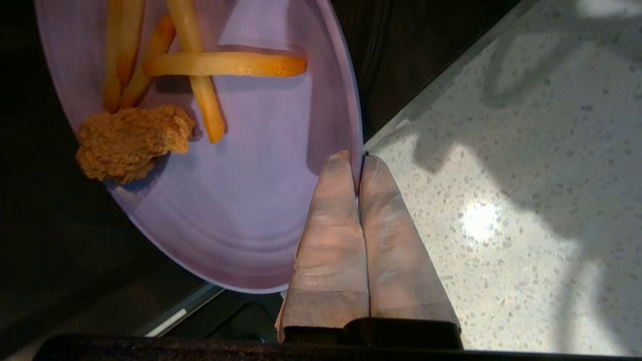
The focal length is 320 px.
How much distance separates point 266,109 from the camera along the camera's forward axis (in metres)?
0.164

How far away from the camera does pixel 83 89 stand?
19.4cm

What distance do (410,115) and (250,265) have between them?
0.414 feet

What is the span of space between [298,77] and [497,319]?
18.0 centimetres

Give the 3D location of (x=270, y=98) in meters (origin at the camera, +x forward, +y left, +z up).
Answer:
(0.160, 0.026, 0.041)

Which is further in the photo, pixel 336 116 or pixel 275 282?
pixel 275 282

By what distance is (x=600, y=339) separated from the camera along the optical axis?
16.1 centimetres

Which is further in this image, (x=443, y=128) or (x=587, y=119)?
(x=443, y=128)

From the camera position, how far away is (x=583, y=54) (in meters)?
0.125

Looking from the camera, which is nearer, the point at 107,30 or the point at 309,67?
the point at 309,67

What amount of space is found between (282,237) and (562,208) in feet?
0.463

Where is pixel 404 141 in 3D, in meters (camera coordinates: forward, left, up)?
(0.181, -0.046, 0.023)

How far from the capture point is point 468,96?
152mm

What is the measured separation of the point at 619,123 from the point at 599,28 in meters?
0.038

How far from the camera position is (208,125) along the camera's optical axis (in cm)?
18.0

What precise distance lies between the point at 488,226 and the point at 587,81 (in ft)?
0.264

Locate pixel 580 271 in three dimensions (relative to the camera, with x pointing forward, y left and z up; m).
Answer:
(0.154, -0.125, -0.044)

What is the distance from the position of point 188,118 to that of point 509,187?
0.176 metres

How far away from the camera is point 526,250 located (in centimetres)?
16.5

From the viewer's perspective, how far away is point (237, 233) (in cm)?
20.0

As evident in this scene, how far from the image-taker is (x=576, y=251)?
0.151 m
